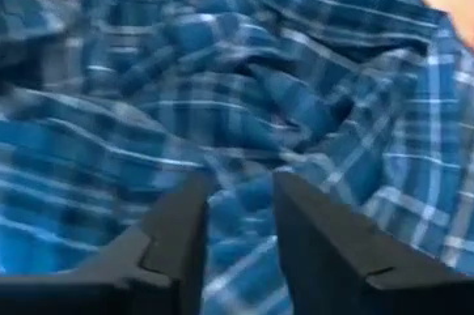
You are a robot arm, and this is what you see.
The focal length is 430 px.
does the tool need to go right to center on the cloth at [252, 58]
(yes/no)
Yes.
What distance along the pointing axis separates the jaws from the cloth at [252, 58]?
Approximately 17.3 centimeters.
